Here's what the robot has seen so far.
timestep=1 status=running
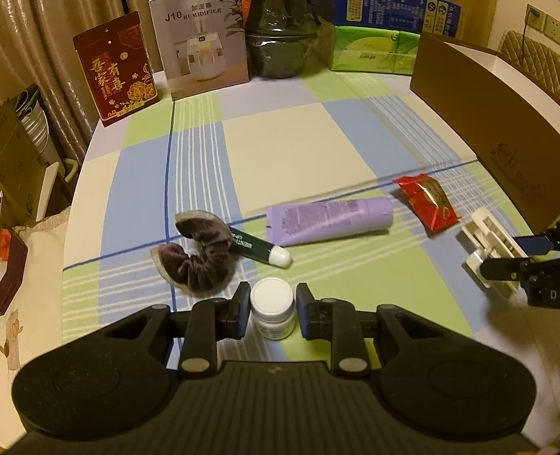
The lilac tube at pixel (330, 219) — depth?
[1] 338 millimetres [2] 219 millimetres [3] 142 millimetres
2
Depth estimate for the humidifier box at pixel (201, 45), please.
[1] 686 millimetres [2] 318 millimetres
2
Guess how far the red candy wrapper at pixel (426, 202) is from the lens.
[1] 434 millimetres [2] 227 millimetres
2
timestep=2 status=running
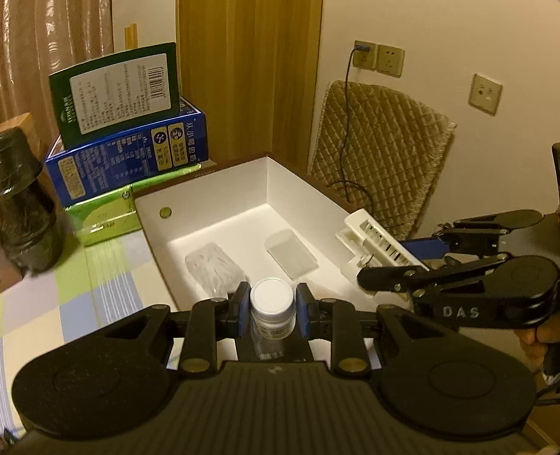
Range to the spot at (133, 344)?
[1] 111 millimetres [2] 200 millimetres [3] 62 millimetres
3
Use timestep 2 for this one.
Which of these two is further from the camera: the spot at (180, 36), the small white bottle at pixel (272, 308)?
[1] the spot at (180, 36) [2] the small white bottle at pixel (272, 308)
1
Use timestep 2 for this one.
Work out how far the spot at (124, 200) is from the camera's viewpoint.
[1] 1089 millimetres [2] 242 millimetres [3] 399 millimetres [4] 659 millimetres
3
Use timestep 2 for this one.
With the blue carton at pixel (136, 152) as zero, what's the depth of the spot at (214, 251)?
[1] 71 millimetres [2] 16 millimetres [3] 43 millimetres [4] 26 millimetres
1
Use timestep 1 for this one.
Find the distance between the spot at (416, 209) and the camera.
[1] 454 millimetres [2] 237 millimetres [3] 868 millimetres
2
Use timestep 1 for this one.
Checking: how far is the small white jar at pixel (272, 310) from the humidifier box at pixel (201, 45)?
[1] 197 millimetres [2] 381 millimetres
2
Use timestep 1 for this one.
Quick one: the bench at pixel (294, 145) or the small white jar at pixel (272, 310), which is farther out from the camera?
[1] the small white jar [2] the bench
2
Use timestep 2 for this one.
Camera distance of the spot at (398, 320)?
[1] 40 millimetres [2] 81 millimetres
2
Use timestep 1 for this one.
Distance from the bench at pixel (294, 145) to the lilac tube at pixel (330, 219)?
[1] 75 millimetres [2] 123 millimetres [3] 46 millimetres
2
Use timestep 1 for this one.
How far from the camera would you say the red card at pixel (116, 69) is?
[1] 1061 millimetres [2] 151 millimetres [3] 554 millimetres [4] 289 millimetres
4
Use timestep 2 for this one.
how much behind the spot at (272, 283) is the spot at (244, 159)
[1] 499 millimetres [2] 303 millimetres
2
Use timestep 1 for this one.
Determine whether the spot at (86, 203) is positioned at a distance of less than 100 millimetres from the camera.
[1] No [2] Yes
1
